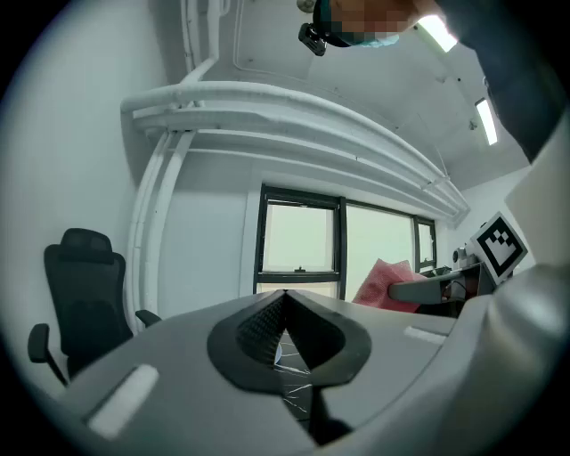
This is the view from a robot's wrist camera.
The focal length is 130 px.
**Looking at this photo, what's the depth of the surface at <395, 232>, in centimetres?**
169.8 centimetres.

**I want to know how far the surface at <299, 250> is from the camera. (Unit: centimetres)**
135.3 centimetres.

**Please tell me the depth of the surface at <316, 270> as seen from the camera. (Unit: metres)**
1.364 metres.

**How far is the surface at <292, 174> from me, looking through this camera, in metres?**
1.081 metres.

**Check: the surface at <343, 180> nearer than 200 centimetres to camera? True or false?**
True.

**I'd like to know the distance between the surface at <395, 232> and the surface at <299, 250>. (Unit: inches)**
62.7 inches.

